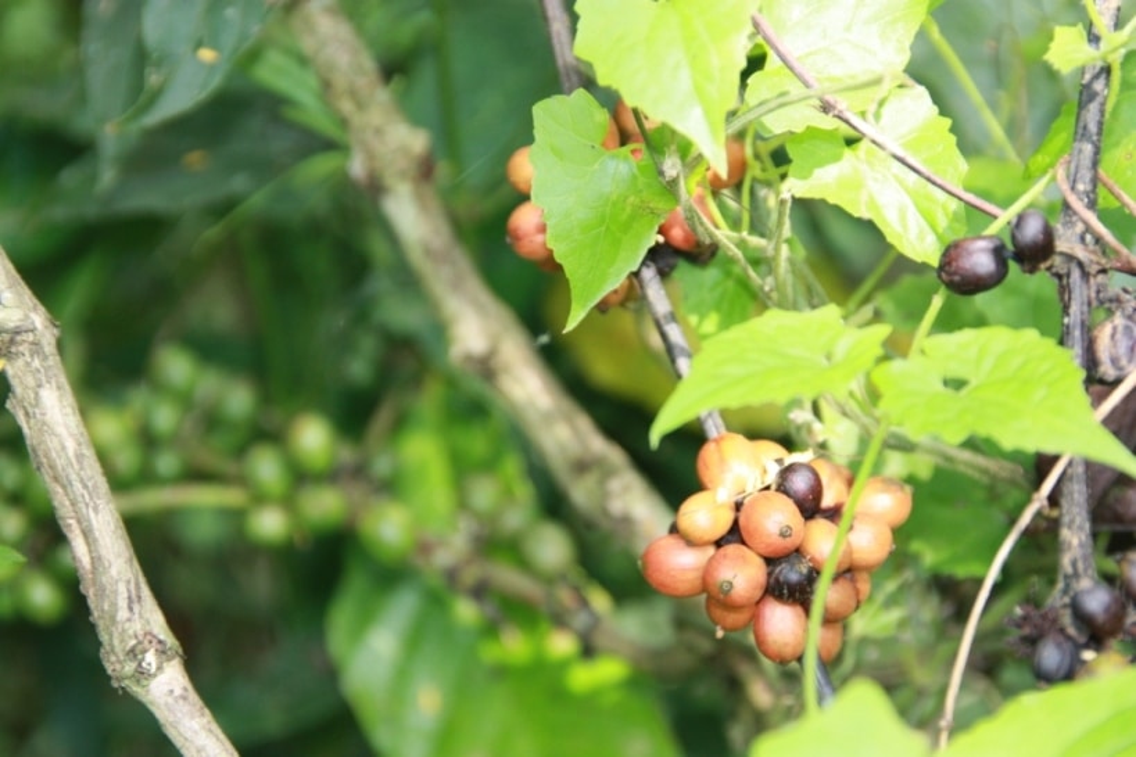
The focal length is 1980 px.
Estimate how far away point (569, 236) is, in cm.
39.7
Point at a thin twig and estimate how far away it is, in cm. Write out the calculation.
Position in the image: (867, 126)
Endpoints: (753, 27), (997, 215)
Apparent size = √((997 − 753)² + (215 − 27)²) = 308 px
Real size ≈ 6.1 cm
Depth = focal length × real size / apparent size = 1980 × 6.1 / 308 = 39.2 cm
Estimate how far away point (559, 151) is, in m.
0.401
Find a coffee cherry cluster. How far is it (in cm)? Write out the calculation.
Position in the image: (774, 541)
Endpoints: (644, 555), (907, 516)
Apparent size = √((907 − 644)² + (555 − 516)²) = 266 px
Real size ≈ 5.2 cm
Depth = focal length × real size / apparent size = 1980 × 5.2 / 266 = 38.7 cm
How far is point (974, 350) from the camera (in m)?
0.360
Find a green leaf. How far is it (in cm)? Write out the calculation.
Position in the image: (592, 198)
Endpoints: (570, 96), (612, 287)
Apparent size = √((612 − 570)² + (287 − 96)²) = 196 px
Real size ≈ 4.0 cm
Depth = focal length × real size / apparent size = 1980 × 4.0 / 196 = 40.4 cm
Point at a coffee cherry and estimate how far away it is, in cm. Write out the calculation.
Position in the image: (973, 265)
Endpoints: (939, 276), (1009, 253)
Apparent size = √((1009 − 939)² + (276 − 253)²) = 74 px
Real size ≈ 1.4 cm
Depth = focal length × real size / apparent size = 1980 × 1.4 / 74 = 37.5 cm
